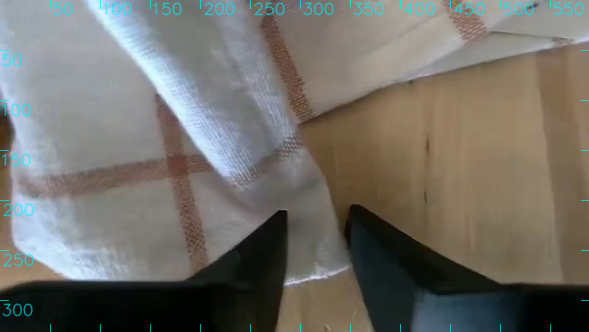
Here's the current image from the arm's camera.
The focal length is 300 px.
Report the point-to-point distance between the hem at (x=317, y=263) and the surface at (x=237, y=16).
around 8 cm
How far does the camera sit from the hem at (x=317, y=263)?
around 10 cm
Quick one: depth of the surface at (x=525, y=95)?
around 9 cm
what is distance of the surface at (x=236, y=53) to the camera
around 9 cm
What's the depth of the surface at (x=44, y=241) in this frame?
around 10 cm
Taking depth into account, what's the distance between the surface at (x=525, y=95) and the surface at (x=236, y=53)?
around 9 cm
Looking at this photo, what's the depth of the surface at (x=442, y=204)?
around 10 cm
